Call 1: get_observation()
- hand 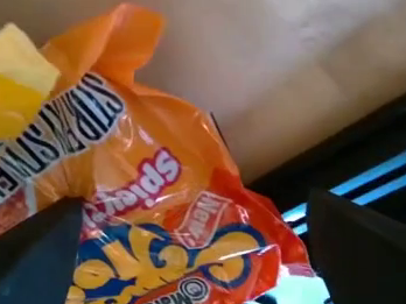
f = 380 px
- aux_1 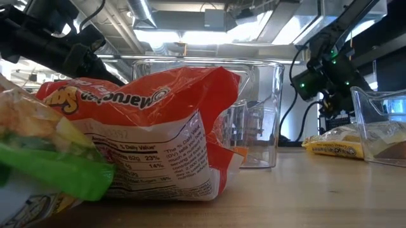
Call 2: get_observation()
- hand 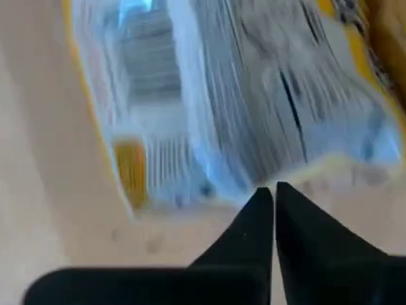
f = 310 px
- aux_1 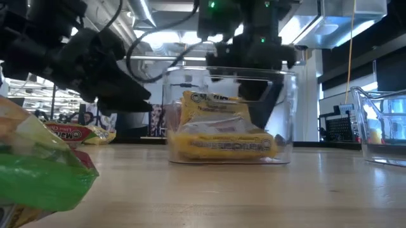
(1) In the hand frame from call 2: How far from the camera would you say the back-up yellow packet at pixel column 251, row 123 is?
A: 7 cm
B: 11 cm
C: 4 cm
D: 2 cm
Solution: B
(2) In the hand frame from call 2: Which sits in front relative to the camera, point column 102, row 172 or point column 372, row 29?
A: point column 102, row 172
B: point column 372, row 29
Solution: B
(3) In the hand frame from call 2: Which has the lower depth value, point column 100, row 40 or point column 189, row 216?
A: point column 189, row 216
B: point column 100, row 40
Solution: B
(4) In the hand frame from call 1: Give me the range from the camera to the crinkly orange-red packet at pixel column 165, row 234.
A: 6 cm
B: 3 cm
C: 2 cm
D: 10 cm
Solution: D
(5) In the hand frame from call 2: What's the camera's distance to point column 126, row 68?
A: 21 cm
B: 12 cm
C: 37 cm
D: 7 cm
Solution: B
